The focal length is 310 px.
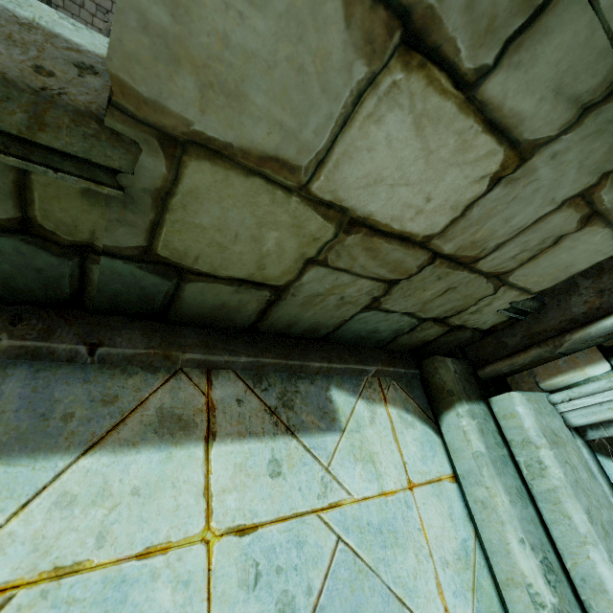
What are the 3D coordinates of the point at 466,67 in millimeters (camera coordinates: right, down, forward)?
(331, -493, 633)

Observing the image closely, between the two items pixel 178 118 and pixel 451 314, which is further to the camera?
pixel 451 314

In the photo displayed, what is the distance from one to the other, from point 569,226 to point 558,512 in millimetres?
1461

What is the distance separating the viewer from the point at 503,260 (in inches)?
50.7

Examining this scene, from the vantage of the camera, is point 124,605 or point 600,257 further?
point 600,257

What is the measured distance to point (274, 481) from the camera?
1.24 meters

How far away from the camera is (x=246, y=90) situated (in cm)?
60

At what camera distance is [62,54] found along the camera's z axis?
74 centimetres

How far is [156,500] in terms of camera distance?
100 cm

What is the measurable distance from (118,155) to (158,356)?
0.77m

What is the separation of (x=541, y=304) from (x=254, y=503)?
1.88m

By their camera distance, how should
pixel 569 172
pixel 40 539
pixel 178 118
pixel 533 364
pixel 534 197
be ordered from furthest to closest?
pixel 533 364 → pixel 534 197 → pixel 569 172 → pixel 40 539 → pixel 178 118

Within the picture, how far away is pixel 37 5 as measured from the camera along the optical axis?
0.87 metres

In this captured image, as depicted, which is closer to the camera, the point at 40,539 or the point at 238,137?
the point at 238,137

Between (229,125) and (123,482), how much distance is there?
3.56 feet

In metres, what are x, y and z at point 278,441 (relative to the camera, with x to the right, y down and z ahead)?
(-0.12, 0.58, 1.33)

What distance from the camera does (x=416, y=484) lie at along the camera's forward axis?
5.32 feet

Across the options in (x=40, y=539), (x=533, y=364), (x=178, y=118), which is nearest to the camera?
(x=178, y=118)

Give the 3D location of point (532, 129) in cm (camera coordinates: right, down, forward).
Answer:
(57, -45, 78)

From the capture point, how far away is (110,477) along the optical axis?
969 millimetres

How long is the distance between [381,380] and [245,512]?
108 centimetres

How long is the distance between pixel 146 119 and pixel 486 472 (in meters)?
2.06

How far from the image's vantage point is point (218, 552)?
1.02 m
